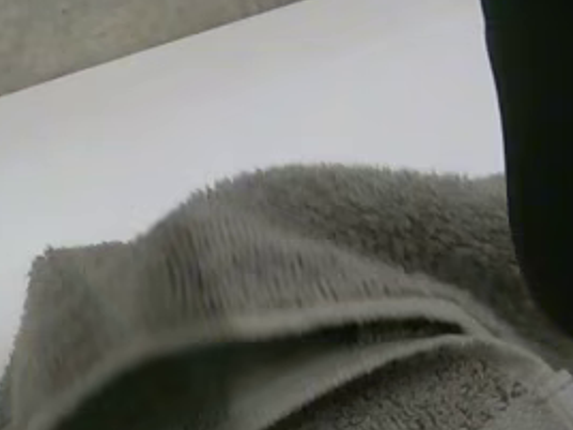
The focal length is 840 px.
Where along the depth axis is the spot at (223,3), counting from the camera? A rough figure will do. 71 centimeters
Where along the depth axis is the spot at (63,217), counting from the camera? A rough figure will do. 49 centimeters
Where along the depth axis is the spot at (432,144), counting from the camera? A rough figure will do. 49 centimeters
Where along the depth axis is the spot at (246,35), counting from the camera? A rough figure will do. 68 centimeters
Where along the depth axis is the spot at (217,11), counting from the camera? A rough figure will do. 71 centimeters
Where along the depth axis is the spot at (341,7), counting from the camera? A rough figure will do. 70 centimeters
